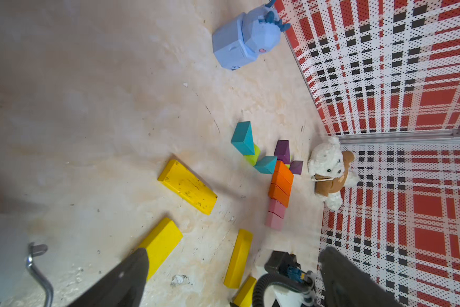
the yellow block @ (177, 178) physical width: 1.2 inches
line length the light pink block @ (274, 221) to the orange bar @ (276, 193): 2.4 inches
